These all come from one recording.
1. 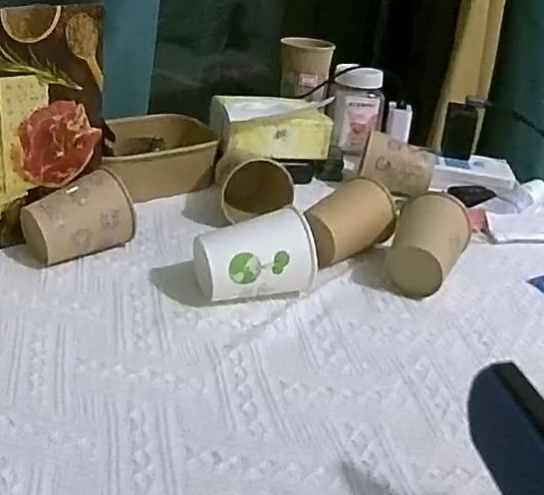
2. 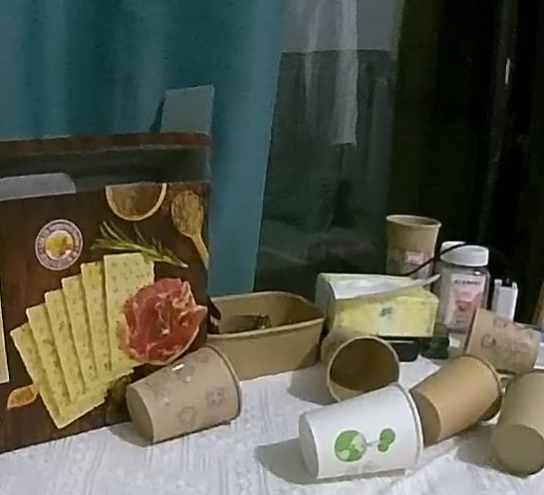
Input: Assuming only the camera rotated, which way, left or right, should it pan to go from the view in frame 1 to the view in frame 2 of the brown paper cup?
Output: Left.
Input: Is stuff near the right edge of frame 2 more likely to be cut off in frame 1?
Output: No.
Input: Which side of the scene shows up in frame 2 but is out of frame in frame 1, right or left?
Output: Left.
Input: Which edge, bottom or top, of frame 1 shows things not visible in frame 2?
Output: Bottom.
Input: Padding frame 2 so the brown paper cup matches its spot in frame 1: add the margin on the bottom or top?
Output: Bottom.
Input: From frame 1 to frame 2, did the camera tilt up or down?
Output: Up.
